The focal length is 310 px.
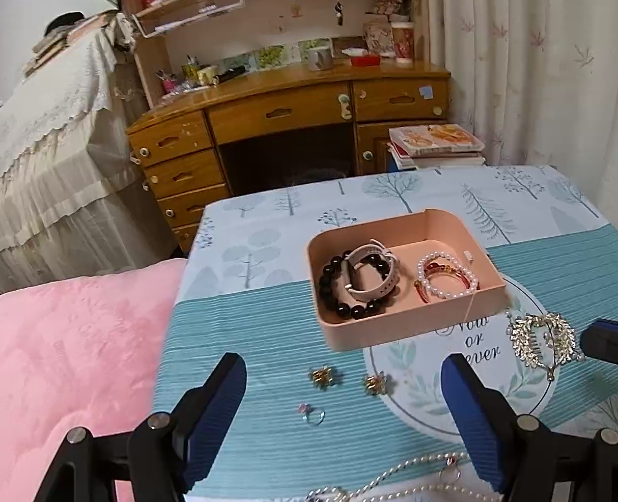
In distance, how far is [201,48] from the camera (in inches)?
48.69

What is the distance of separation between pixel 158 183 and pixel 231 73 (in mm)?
600

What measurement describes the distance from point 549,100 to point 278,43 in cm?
122.5

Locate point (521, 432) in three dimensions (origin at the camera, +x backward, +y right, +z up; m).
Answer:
(-0.058, 0.055, -0.047)

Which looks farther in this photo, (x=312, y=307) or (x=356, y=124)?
(x=356, y=124)

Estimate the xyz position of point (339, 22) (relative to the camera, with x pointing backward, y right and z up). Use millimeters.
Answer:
(-952, 90, 869)

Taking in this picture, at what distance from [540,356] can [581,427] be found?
0.09 meters

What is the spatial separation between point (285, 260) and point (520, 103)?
2.335 feet

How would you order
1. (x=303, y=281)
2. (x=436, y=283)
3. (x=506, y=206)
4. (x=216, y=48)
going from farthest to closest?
(x=216, y=48) > (x=506, y=206) > (x=303, y=281) > (x=436, y=283)

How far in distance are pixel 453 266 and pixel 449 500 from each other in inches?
9.84

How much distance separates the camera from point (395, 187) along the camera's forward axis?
472 mm

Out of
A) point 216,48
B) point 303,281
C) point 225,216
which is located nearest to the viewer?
point 303,281

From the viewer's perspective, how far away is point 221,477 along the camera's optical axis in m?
0.21

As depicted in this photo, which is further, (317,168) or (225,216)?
(317,168)

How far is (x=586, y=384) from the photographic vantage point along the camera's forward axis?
192 mm

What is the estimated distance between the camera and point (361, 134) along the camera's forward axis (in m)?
1.04

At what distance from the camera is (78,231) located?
1.14 metres

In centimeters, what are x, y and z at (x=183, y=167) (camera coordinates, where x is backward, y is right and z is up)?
(-111.2, -48.6, 32.4)

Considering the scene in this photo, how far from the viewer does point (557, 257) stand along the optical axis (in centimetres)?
31.3

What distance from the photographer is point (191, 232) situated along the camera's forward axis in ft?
4.33

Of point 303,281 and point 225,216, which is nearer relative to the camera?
point 303,281

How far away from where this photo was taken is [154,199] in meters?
1.30

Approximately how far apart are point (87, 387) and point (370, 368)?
0.53 meters
